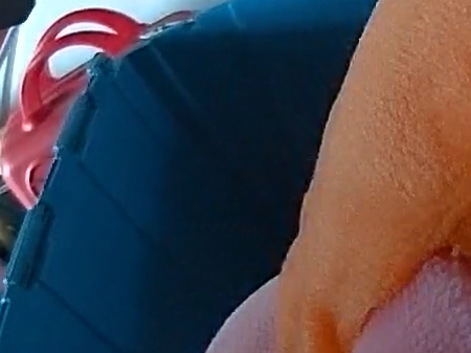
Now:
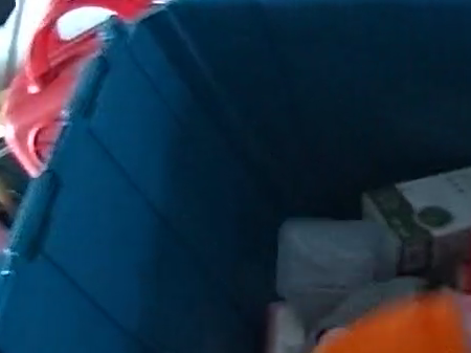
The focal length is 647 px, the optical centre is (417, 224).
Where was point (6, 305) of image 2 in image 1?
[5, 330]
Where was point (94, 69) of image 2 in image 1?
[82, 106]
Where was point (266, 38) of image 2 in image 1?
[247, 67]
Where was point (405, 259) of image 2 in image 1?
hidden
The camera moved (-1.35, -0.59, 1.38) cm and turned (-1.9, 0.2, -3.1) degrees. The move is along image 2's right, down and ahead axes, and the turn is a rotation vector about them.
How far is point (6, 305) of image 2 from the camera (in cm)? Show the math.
Match in image 1: (5, 330)
Lens distortion: too large to triangulate
Depth ≈ 26.5 cm
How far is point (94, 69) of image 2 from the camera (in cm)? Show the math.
Match in image 1: (82, 106)
Lens distortion: too large to triangulate
Depth ≈ 39.8 cm
